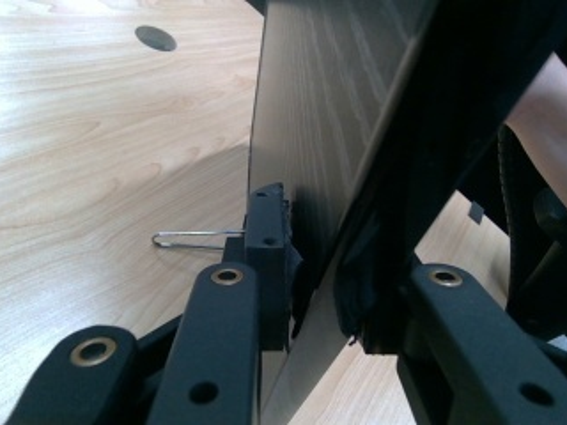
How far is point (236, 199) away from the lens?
35.8 centimetres

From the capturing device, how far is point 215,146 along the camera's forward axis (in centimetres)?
38.9

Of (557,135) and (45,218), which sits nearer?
(45,218)

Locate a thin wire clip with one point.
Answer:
(190, 238)

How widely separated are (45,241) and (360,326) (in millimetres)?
243

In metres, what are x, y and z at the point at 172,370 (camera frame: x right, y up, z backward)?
(-0.016, -0.022, -0.054)

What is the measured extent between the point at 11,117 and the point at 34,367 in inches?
7.84

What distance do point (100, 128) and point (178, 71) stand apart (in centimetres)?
14.1

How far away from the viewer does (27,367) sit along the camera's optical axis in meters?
0.21

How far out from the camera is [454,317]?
66 millimetres

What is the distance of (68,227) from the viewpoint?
0.867 ft

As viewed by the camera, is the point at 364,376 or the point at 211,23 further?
the point at 211,23

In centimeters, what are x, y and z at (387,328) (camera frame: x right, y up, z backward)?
(2.3, -2.5, -8.4)

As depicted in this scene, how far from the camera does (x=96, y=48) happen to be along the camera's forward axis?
39.4 centimetres

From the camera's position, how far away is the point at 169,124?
376 millimetres

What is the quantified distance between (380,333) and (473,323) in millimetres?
25

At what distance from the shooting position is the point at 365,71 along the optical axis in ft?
0.20

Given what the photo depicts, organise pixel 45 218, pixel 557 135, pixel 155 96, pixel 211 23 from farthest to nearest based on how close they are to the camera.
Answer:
pixel 211 23
pixel 155 96
pixel 557 135
pixel 45 218
